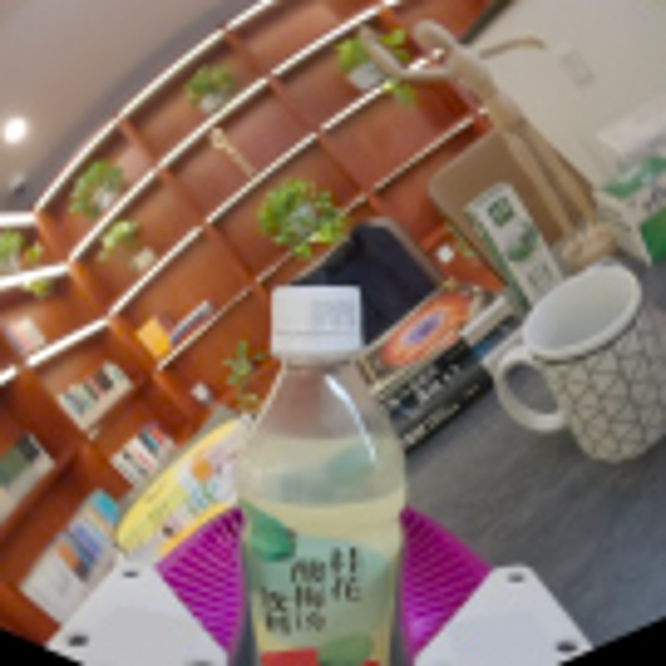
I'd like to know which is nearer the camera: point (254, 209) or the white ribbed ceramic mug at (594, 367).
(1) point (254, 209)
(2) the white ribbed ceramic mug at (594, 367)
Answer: 2
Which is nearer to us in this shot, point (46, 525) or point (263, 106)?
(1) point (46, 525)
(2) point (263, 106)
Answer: 1
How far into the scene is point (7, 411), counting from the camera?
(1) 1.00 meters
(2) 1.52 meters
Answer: 2
